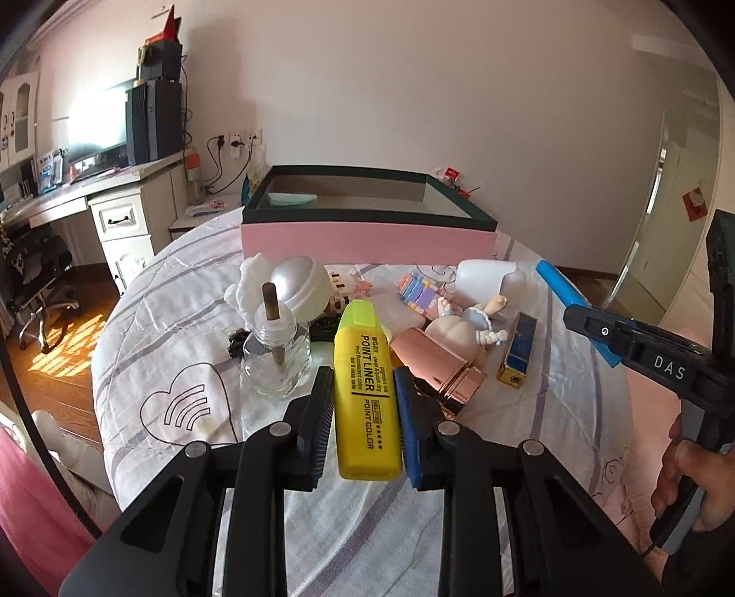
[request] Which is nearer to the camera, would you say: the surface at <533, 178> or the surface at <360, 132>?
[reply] the surface at <360, 132>
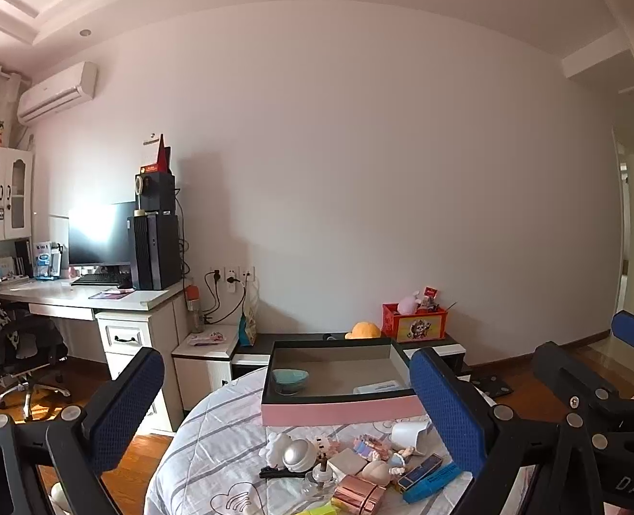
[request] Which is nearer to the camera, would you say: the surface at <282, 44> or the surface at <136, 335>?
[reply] the surface at <136, 335>
